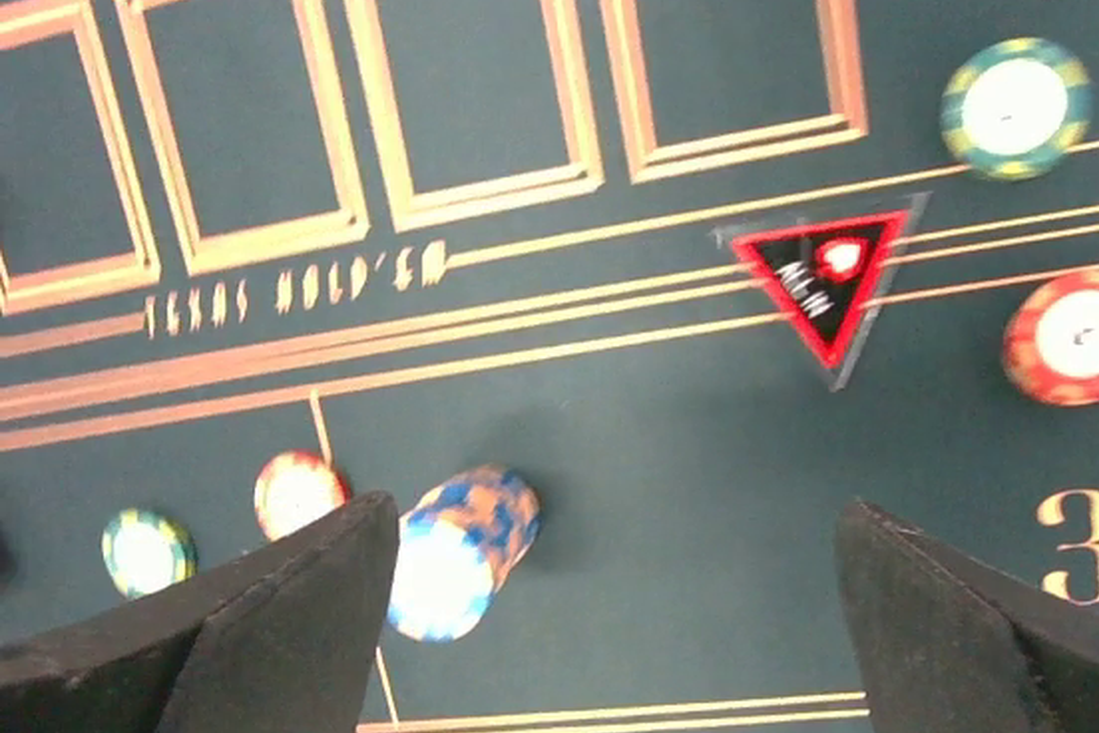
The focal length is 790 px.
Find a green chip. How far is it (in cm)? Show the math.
Pixel: (1020, 98)
Opposite edges: (970, 62), (1062, 155)
Apparent size = √((1062 − 970)² + (155 − 62)²) = 131 px
Real size ≈ 4.1 cm
Distance = focal length × real size ÷ apparent size = 790 × 4.1 ÷ 131 = 24.7 cm
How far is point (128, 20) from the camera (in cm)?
29.4
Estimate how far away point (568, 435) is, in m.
0.301
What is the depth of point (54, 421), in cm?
33.5
